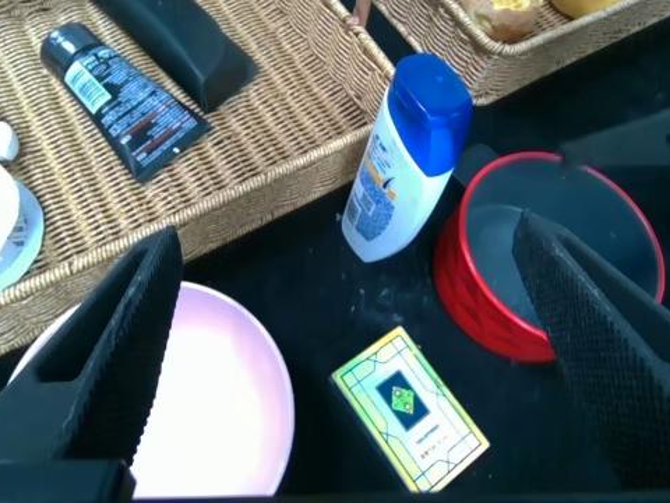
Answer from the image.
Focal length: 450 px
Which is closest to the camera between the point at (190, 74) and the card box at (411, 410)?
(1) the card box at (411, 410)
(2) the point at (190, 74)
1
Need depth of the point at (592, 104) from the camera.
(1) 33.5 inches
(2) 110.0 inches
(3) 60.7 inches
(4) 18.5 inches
4
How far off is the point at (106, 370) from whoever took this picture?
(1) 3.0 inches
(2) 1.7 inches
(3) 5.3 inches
1
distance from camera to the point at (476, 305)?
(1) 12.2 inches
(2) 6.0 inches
1
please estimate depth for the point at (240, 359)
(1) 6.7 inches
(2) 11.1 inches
2
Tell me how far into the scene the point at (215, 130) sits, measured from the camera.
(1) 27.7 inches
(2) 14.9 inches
2
